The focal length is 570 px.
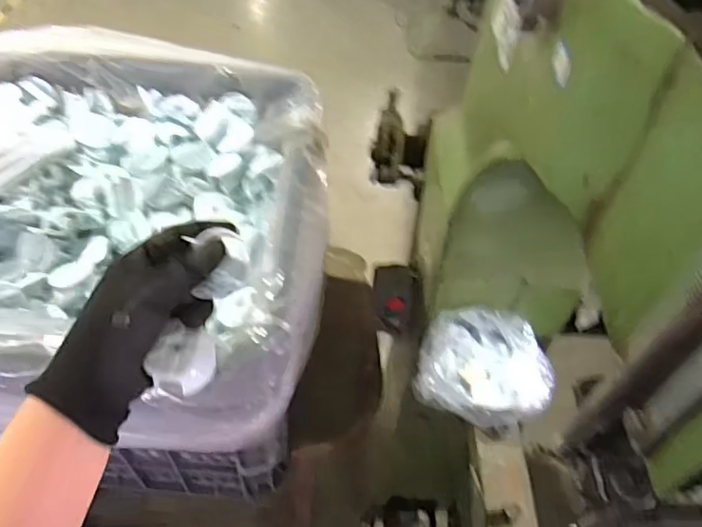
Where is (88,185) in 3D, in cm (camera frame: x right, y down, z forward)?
(-31.8, -9.4, 67.4)

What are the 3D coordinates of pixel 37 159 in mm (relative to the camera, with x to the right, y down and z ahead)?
(-383, -127, 677)

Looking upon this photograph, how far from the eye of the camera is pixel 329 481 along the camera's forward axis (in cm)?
137.3

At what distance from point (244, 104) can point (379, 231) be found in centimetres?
179.2

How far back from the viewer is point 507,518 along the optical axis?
1.765ft

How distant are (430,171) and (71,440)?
515 millimetres

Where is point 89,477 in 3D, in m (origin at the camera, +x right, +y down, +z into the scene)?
(-0.158, 0.129, 0.337)

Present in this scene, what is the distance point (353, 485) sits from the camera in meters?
1.336

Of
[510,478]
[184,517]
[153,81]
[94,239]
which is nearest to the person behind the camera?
[510,478]

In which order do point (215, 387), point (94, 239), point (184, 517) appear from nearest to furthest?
1. point (215, 387)
2. point (94, 239)
3. point (184, 517)

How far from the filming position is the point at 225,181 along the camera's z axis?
2.245 ft

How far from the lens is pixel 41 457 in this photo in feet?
1.025

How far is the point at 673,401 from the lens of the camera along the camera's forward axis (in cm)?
22.1

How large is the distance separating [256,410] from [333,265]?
0.525m

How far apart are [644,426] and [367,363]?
0.689m

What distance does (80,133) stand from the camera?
0.731 m

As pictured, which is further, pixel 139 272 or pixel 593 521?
pixel 593 521

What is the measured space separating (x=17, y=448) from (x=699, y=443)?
330 mm

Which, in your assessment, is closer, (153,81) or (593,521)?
(153,81)

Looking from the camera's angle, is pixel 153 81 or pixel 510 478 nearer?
pixel 510 478

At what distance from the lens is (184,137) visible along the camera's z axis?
2.371 feet

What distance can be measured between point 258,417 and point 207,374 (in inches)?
8.47

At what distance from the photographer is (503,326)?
61.6cm
